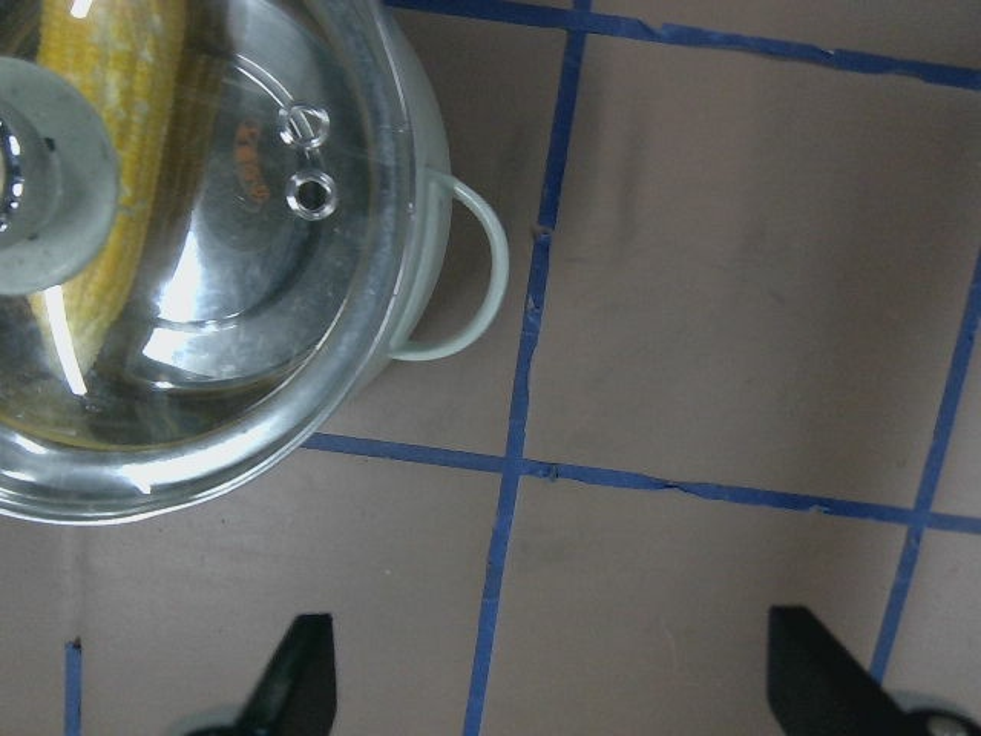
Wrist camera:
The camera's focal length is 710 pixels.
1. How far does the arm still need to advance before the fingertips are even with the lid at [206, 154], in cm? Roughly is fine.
about 18 centimetres
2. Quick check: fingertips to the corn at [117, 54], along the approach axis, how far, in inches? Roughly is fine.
about 5 inches
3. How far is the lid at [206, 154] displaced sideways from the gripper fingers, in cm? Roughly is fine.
14 centimetres left
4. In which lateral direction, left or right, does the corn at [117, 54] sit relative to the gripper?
left
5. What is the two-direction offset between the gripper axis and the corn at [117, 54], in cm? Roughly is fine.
16 centimetres left and 17 centimetres up
